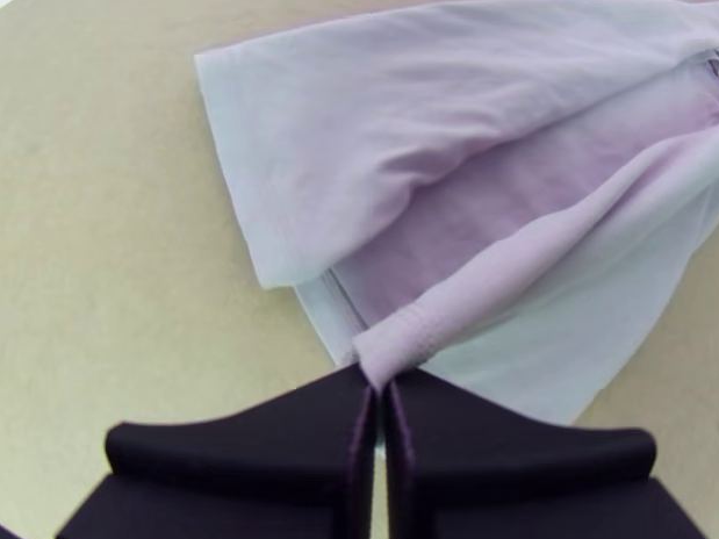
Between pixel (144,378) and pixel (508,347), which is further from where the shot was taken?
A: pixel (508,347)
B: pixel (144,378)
A
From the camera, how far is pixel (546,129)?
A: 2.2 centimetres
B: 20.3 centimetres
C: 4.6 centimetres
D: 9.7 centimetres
B
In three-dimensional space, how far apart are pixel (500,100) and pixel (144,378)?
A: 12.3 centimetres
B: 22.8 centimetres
B
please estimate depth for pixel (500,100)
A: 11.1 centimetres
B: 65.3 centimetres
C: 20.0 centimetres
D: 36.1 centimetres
C
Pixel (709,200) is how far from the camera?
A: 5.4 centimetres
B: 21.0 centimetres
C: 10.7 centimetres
B
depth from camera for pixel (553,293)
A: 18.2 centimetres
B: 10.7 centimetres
A
